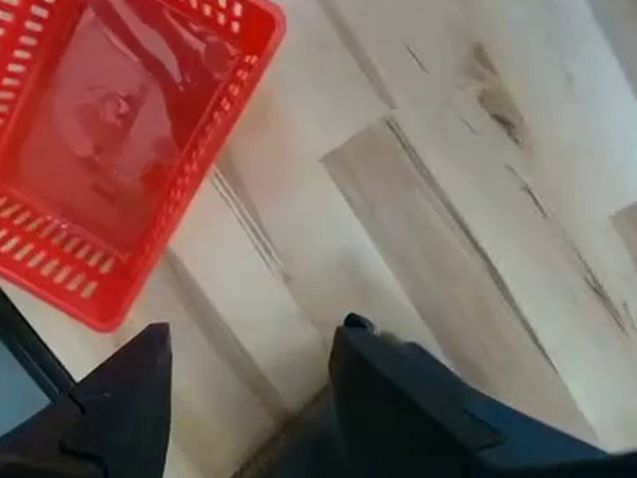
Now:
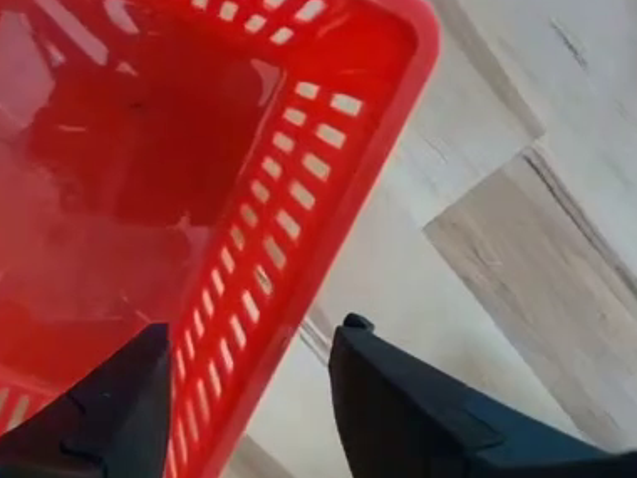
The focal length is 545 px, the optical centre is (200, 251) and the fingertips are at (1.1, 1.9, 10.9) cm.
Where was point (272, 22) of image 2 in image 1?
[227, 17]
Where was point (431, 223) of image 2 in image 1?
[326, 157]
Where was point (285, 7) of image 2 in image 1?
[228, 8]
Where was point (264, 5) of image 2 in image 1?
[220, 7]
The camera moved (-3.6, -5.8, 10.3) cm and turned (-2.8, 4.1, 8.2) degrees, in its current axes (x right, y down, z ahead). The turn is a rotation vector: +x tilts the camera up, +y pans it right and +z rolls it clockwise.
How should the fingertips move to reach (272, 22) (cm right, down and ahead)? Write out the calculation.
Match in image 1: (227, 17)
Lens distortion: small
Without the rotation = (227, 17) rotated by (2.8, -4.1, -8.2) degrees = (152, -14)
Shift in x = 152 - 272 = -120 px
Pixels from centre = 152 - 200 = -48 px
Depth = (focal length * move right - pixels from centre * move ahead) / shift = (545 * (-3.6) - (-48) * 10.3) / (-120) = (-1962 - (-494.4)) / (-120) = -1467.6 / (-120) = 12.2 cm
Right of the camera = (x - centre x) * depth / focal length = (272 - 200) * 12.2 / 545 = 1.6 cm
Down from the camera = (y - centre y) * depth / focal length = (22 - 251) * 12.2 / 545 = -5.1 cm
Offset = (right, down, depth) - fingertips = (1.6, -5.1, 12.2) - (1.1, 1.9, 10.9) = (0.5, -7.0, 1.3) cm
Between the fingers? no
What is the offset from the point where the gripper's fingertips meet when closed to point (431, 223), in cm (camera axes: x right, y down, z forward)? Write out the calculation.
Match in image 1: (326, 157)
Lens distortion: small
Without the rotation = (326, 157) rotated by (2.8, -4.1, -8.2) degrees = (270, 117)
Shift in x = 270 - 431 = -161 px
Pixels from centre = 270 - 200 = 70 px
Depth = (focal length * move right - pixels from centre * move ahead) / shift = (545 * (-3.6) - 70 * 10.3) / (-161) = (-1962 - 721) / (-161) = -2683 / (-161) = 16.7 cm
Right of the camera = (x - centre x) * depth / focal length = (431 - 200) * 16.7 / 545 = 7.1 cm
Down from the camera = (y - centre y) * depth / focal length = (223 - 251) * 16.7 / 545 = -0.9 cm
Offset = (right, down, depth) - fingertips = (7.1, -0.9, 16.7) - (1.1, 1.9, 10.9) = (6.0, -2.8, 5.8) cm
Between the fingers? no
